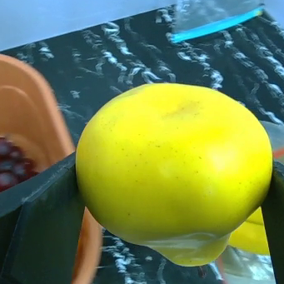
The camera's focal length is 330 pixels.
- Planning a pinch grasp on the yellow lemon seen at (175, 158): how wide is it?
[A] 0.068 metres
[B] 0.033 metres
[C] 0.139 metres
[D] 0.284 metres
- [A]
